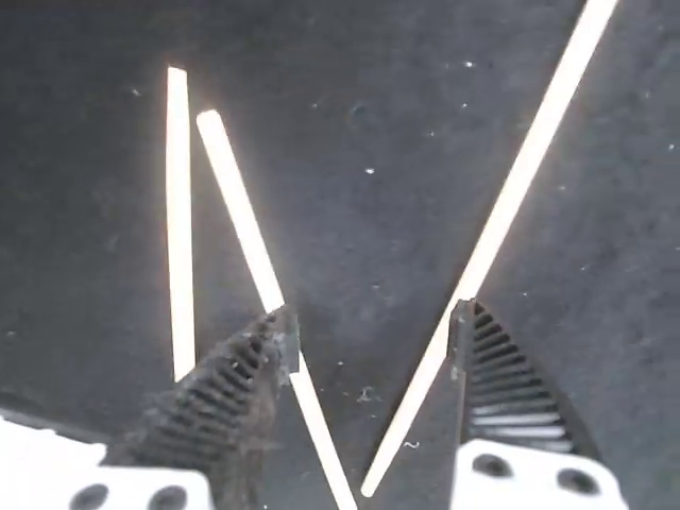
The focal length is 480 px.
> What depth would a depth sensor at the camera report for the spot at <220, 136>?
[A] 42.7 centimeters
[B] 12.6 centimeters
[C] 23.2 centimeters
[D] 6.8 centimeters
[B] 12.6 centimeters
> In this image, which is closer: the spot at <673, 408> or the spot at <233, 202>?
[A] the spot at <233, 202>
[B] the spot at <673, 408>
[A] the spot at <233, 202>
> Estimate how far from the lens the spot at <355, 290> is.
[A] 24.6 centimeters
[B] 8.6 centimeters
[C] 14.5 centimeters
[C] 14.5 centimeters
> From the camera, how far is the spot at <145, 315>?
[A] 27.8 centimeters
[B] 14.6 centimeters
[B] 14.6 centimeters
